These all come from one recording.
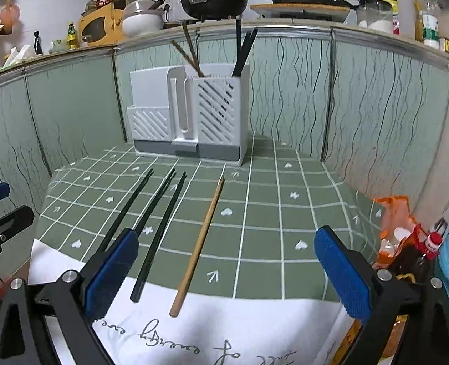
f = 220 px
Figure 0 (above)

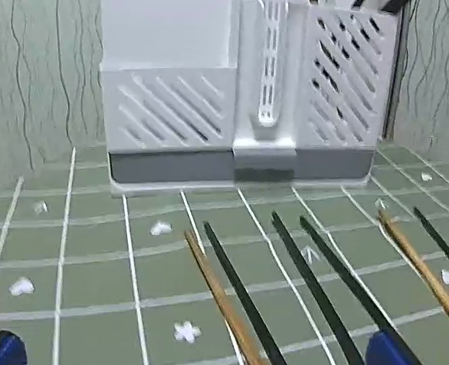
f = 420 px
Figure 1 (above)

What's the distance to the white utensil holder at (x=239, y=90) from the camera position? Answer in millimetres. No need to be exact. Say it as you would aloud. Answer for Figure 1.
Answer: three hundred twenty-four millimetres
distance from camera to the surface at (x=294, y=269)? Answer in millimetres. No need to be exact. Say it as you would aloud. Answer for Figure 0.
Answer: two hundred seventeen millimetres
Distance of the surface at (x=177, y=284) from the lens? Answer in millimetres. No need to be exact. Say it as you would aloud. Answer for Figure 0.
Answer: two hundred nine millimetres
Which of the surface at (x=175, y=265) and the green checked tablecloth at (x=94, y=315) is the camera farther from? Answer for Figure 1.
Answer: the surface at (x=175, y=265)
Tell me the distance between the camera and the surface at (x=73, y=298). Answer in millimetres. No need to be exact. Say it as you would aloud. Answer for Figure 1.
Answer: two hundred thirty-three millimetres
